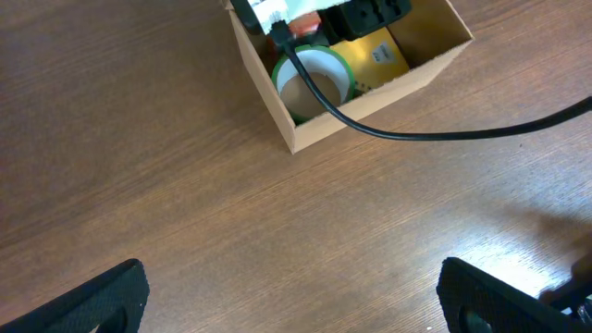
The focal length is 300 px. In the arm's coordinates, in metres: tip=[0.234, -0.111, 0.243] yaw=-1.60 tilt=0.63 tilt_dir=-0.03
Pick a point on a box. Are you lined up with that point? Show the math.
Box: at (432, 35)
Spot straight below the gripper: (294, 235)
Offset right in the picture ~ 0.146 m
Offset up in the picture ~ 0.213 m
Picture right, in the arm's axes = (cos(yaw), sin(yaw)) = (cos(-1.60), sin(-1.60)) = (-0.029, -1.000)
Picture up, in the arm's axes = (-sin(yaw), cos(yaw)) = (1.000, -0.029)
Move = offset right * picture right + offset up * picture up = 0.146 * (-0.029, -1.000) + 0.213 * (1.000, -0.029) = (0.209, -0.152) m
Goal = tip + move = (0.234, -0.111) + (0.209, -0.152) = (0.443, -0.263) m
Distance to move = sqrt(0.209**2 + (-0.152)**2) = 0.258 m
Lined up (within 0.02 m)? 0.258 >= 0.02, so no
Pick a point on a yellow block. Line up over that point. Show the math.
Yellow block: at (371, 54)
Spot straight below the gripper: (294, 235)
Offset right in the picture ~ 0.091 m
Offset up in the picture ~ 0.216 m
Picture right, in the arm's axes = (cos(yaw), sin(yaw)) = (cos(-1.60), sin(-1.60)) = (-0.029, -1.000)
Picture up, in the arm's axes = (-sin(yaw), cos(yaw)) = (1.000, -0.029)
Move = offset right * picture right + offset up * picture up = 0.091 * (-0.029, -1.000) + 0.216 * (1.000, -0.029) = (0.213, -0.097) m
Goal = tip + move = (0.234, -0.111) + (0.213, -0.097) = (0.447, -0.208) m
Distance to move = sqrt(0.213**2 + (-0.097)**2) = 0.234 m
Lined up already (within 0.02 m)? 0.234 >= 0.02, so no
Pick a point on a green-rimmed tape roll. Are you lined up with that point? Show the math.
Green-rimmed tape roll: at (324, 61)
Spot straight below the gripper: (294, 235)
Offset right in the picture ~ 0.032 m
Offset up in the picture ~ 0.197 m
Picture right, in the arm's axes = (cos(yaw), sin(yaw)) = (cos(-1.60), sin(-1.60)) = (-0.029, -1.000)
Picture up, in the arm's axes = (-sin(yaw), cos(yaw)) = (1.000, -0.029)
Move = offset right * picture right + offset up * picture up = 0.032 * (-0.029, -1.000) + 0.197 * (1.000, -0.029) = (0.196, -0.038) m
Goal = tip + move = (0.234, -0.111) + (0.196, -0.038) = (0.430, -0.149) m
Distance to move = sqrt(0.196**2 + (-0.038)**2) = 0.200 m
Lined up (within 0.02 m)? 0.200 >= 0.02, so no
